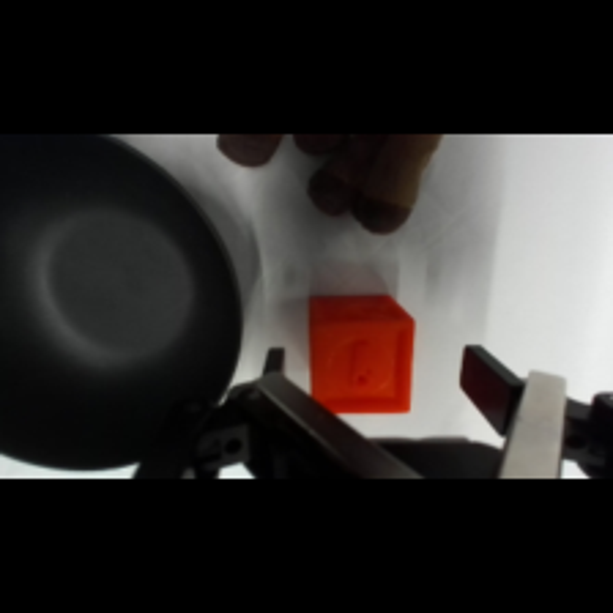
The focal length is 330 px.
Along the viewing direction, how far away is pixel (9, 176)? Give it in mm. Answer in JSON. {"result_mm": 169}
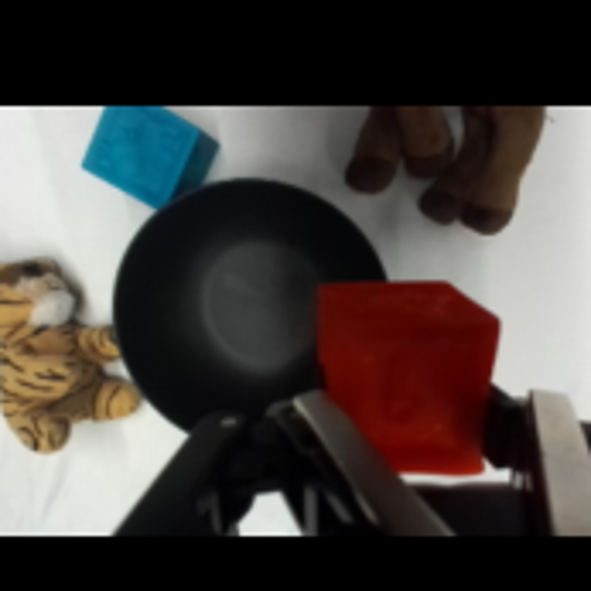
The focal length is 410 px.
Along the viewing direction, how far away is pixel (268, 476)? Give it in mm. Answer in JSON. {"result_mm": 103}
